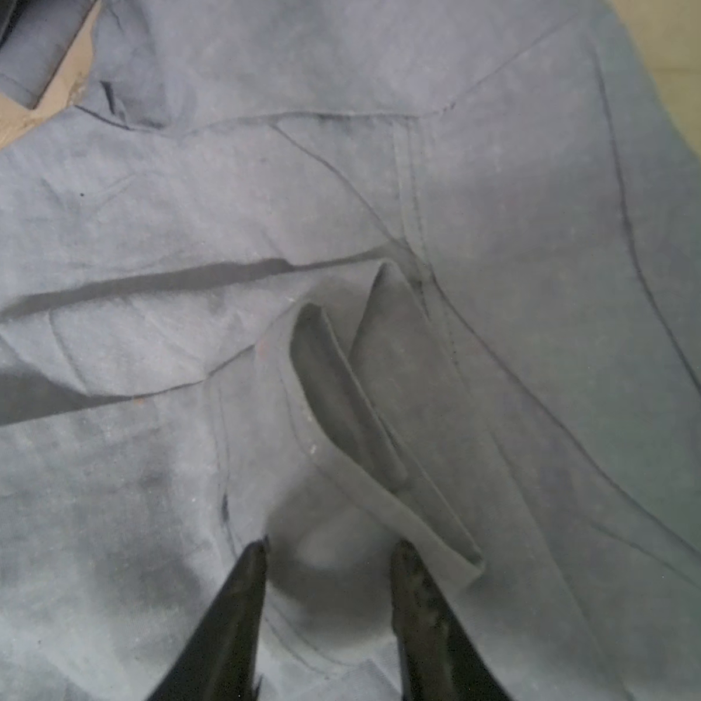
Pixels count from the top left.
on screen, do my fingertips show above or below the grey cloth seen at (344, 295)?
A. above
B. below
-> B.
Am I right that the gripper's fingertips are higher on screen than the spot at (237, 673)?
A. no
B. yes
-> B.
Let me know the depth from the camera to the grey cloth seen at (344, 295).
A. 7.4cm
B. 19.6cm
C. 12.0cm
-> C.
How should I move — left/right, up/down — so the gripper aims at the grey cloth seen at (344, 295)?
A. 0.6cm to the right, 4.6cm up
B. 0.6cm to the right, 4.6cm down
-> A.
